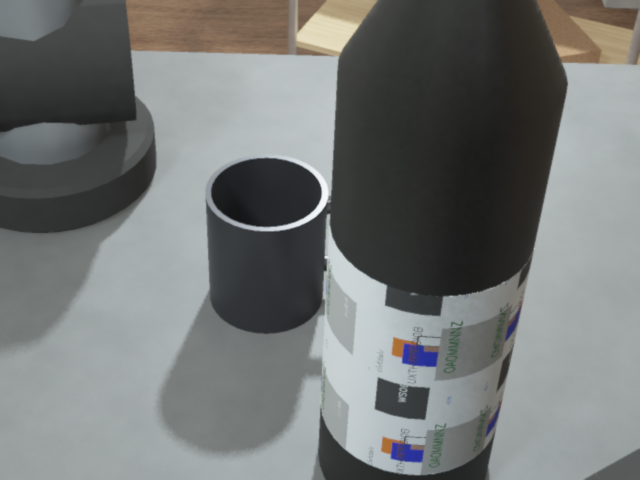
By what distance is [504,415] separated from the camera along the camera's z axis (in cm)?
60.4

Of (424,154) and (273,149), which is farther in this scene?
(273,149)

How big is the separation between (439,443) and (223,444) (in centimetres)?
12.8

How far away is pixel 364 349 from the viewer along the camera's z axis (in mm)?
482

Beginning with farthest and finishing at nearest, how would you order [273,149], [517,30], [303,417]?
[273,149]
[303,417]
[517,30]

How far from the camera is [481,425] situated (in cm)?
51.7

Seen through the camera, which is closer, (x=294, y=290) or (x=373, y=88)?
(x=373, y=88)

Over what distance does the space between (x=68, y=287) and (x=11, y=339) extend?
5.0cm

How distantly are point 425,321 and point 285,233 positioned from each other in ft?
0.514

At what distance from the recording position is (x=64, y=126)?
68.7 centimetres

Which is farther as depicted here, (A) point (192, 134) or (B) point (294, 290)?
(A) point (192, 134)

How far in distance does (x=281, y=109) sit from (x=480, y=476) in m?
0.352

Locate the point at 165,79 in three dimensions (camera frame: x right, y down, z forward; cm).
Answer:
(-11.5, -12.0, 84.0)

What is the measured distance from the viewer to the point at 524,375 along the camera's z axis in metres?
0.626

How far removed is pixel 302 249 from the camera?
61.1 centimetres

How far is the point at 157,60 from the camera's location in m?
0.859

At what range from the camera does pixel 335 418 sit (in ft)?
1.734

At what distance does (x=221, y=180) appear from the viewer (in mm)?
634

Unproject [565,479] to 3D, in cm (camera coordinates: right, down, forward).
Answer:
(12.5, 12.2, 57.3)

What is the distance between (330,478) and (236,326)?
12.2 centimetres

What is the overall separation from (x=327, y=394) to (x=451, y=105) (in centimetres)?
18.6

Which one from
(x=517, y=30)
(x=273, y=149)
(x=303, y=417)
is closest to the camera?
(x=517, y=30)

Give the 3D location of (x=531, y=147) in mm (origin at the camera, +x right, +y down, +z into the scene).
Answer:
(77, -34, 411)
